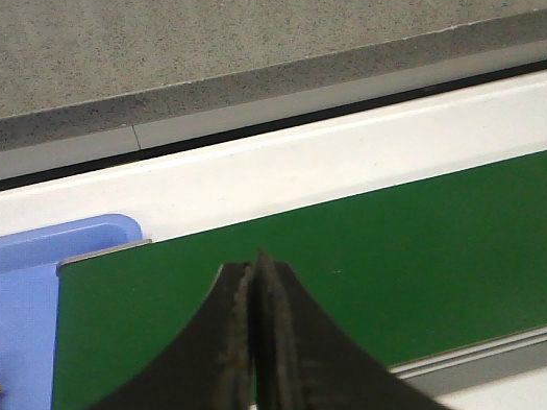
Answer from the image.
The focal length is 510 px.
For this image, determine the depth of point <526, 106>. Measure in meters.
0.605
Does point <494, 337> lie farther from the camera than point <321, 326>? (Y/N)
Y
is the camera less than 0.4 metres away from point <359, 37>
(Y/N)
N
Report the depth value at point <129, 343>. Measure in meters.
0.362
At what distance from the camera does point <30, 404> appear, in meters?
0.408
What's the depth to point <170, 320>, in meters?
0.371
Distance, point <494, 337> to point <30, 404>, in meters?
0.347
